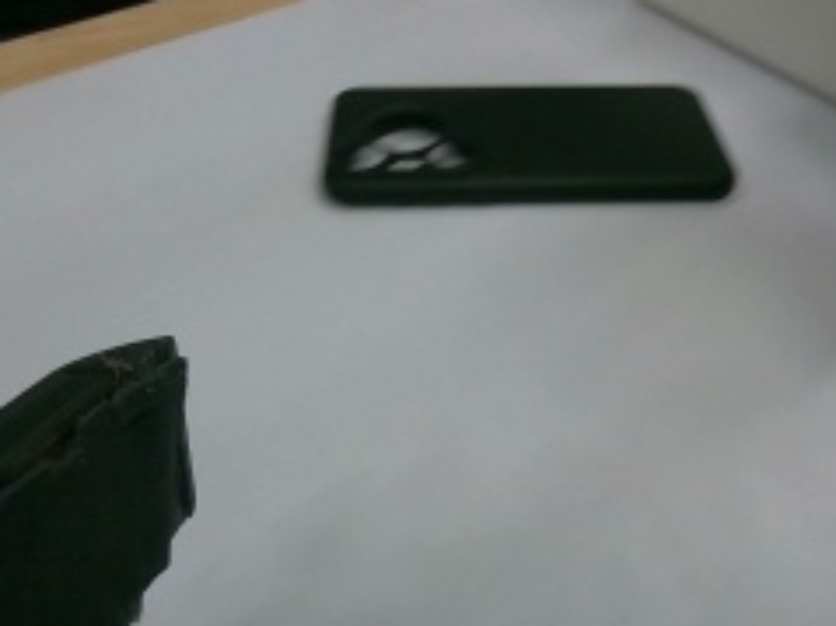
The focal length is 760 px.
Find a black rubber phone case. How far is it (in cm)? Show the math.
Position in the image: (491, 141)
Edge pixels: (330, 146), (722, 146)
Size in pixels = 722 − 330 = 392 px
True size ≈ 16.0 cm
Depth = focal length × true size ÷ size in pixels = 760 × 16.0 ÷ 392 = 31.0 cm
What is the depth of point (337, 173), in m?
0.29
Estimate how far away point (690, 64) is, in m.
0.38
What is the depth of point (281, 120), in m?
0.34
